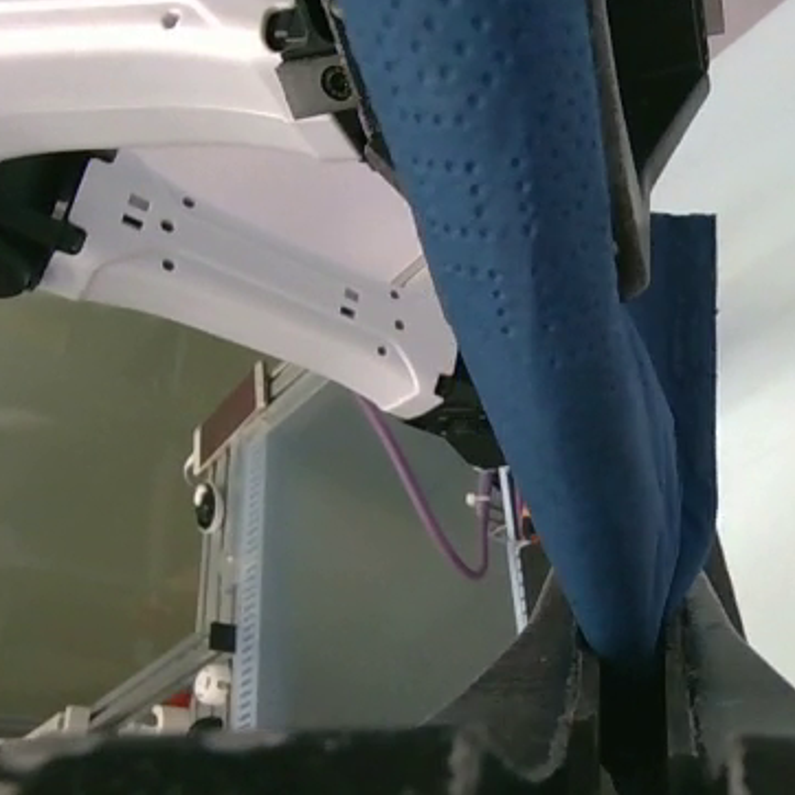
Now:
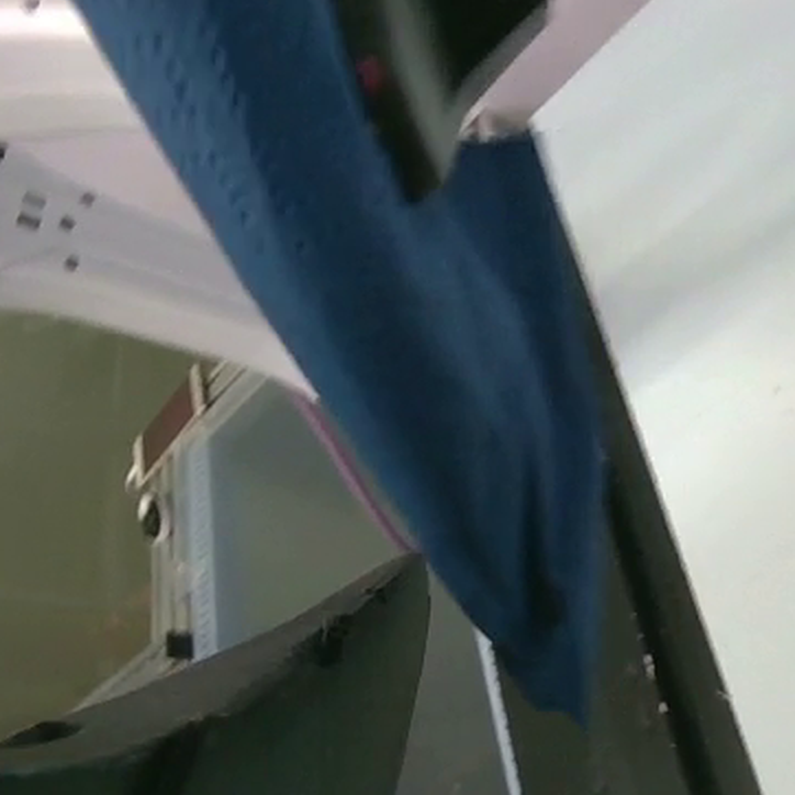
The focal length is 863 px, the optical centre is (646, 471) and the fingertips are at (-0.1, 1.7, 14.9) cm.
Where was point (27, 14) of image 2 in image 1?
[165, 30]
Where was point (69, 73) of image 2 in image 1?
[197, 89]
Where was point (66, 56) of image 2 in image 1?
[197, 72]
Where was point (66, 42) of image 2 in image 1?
[199, 60]
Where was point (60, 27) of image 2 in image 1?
[195, 45]
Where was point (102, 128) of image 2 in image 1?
[220, 142]
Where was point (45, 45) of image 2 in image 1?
[177, 60]
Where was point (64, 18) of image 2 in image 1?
[202, 37]
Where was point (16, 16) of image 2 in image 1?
[154, 31]
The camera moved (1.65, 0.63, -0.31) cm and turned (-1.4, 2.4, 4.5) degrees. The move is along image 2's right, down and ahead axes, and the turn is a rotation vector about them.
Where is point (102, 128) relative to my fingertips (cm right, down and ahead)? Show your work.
Same point in image 1: (220, 142)
Lens distortion: too large to triangulate
Estimated depth ≈ 28.4 cm
Right of the camera ≈ -18.2 cm
Down from the camera ≈ -11.5 cm
Offset = (right, down, depth) - fingertips = (-18.2, -11.5, 28.4) - (-0.1, 1.7, 14.9) = (-18.1, -13.2, 13.5) cm
Between the fingers? no
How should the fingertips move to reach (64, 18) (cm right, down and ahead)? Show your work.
Same point in image 1: (202, 37)
Lens distortion: small
Without the rotation = (202, 37) rotated by (1.4, -2.4, -4.5) degrees = (114, 39)
Parallax in x = 114 - 64 = 50 px
Pixels from centre = 114 - 646 = -532 px
Depth = (focal length * move right - pixels from centre * move ahead) / parallax = (863 * 1.65 - (-532) * (-0.31)) / 50 = (1423.95 - 164.92) / 50 = 1259.03 / 50 = 25.2 cm
Right of the camera ≈ -17.3 cm
Down from the camera ≈ -13.4 cm
Offset = (right, down, depth) - fingertips = (-17.3, -13.4, 25.2) - (-0.1, 1.7, 14.9) = (-17.2, -15.1, 10.3) cm
Between the fingers? no
